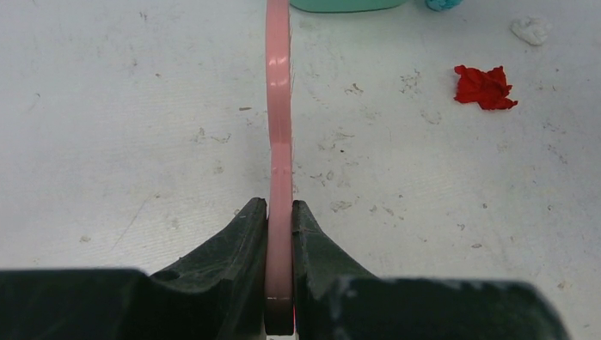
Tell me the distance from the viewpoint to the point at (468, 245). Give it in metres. 0.382
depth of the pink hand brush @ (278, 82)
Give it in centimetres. 14.2
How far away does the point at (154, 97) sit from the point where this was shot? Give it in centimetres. 37.5
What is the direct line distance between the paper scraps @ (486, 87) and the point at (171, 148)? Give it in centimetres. 35.4
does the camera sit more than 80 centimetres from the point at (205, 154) No.
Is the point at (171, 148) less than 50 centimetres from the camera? Yes.
